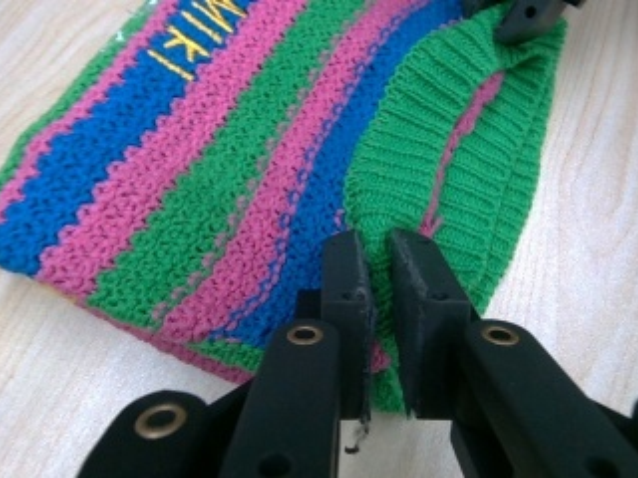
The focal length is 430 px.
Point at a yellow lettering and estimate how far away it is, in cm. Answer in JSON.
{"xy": [182, 38], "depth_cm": 10.6}
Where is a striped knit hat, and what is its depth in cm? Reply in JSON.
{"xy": [214, 180], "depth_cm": 9.6}
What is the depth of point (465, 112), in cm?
11.9
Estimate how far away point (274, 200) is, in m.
0.10
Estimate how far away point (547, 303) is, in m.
0.12
